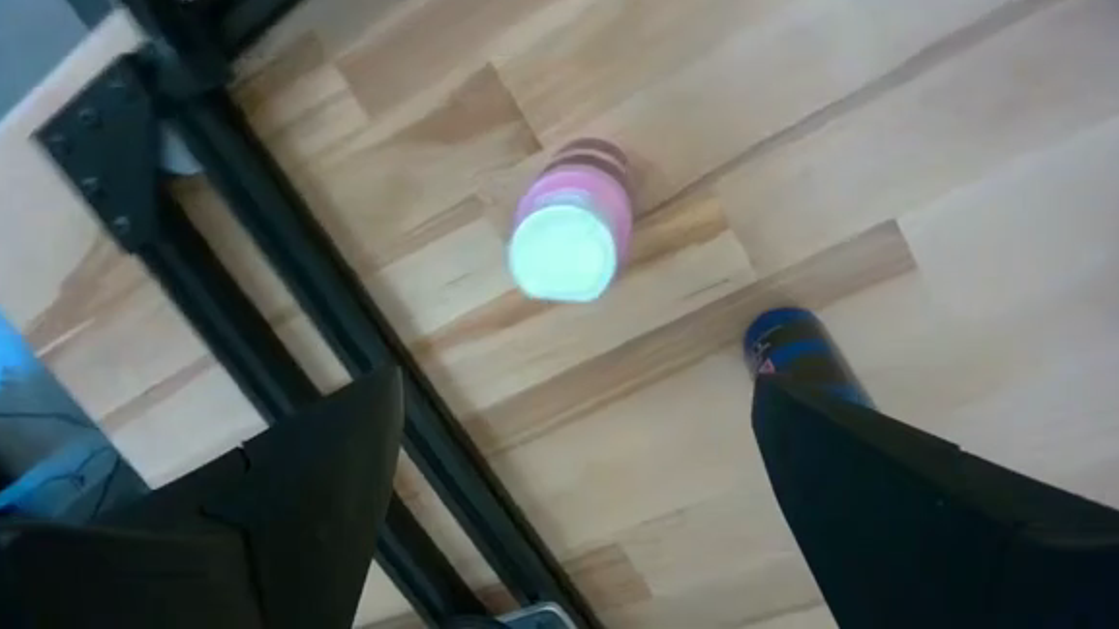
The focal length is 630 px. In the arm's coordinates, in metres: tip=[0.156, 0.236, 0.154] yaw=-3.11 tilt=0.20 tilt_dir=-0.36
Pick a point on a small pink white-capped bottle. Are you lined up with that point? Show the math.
Small pink white-capped bottle: pixel (575, 209)
Spot straight below the gripper: (601, 310)
Gap right in the image ≈ -0.006 m
Gap up in the image ≈ 0.025 m
Image right, in the arm's axes = (cos(yaw), sin(yaw)) = (cos(-3.11), sin(-3.11)) = (-1.000, -0.032)
Image up, in the arm's axes = (-sin(yaw), cos(yaw)) = (0.032, -1.000)
Move = gap right * image right + gap up * image up = -0.006 * (-1.000, -0.032) + 0.025 * (0.032, -1.000) = (0.007, -0.025) m
Target = tip + move = (0.156, 0.236) + (0.007, -0.025) = (0.163, 0.211) m
Length of the move = sqrt(0.007^2 + (-0.025)^2) = 0.026 m
Lined up (within 0.02 m)? 0.026 >= 0.02, so no
